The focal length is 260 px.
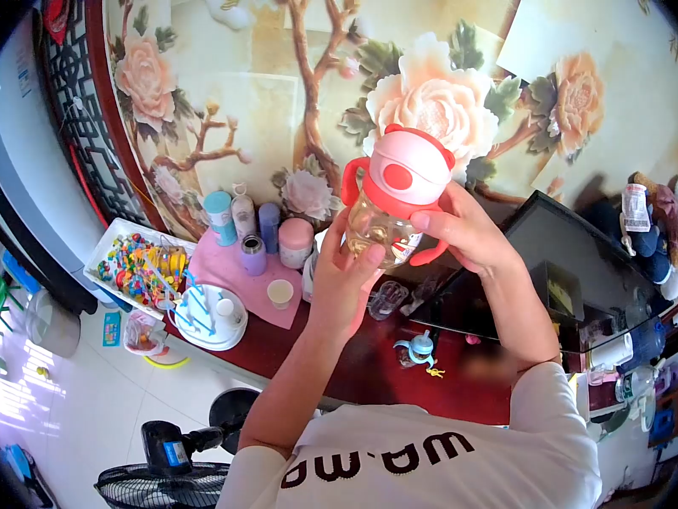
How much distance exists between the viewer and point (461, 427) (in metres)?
0.216

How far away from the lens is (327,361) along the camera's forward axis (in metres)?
0.273

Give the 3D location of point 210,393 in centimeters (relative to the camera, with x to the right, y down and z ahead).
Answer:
(-64.0, 68.8, 104.2)

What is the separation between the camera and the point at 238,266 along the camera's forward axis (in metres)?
0.806

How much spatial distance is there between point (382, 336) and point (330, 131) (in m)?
0.606

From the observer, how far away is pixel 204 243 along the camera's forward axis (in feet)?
2.636

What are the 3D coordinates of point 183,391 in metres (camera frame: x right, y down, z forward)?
(-0.803, 0.698, 1.021)

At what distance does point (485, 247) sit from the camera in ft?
0.653

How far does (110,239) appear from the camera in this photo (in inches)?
39.29

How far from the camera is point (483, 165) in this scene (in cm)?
49.1

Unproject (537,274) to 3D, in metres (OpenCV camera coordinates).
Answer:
(0.839, 0.087, 0.865)

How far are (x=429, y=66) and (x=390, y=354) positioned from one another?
0.746 meters

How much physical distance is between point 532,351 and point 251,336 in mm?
709

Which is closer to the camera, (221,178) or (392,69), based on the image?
(392,69)

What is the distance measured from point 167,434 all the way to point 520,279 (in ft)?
2.274

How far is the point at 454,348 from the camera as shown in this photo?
2.536ft

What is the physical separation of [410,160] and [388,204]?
4.3 cm

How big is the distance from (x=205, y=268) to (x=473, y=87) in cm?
87.2

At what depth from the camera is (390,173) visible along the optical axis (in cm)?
18.2

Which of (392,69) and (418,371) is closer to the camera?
(392,69)
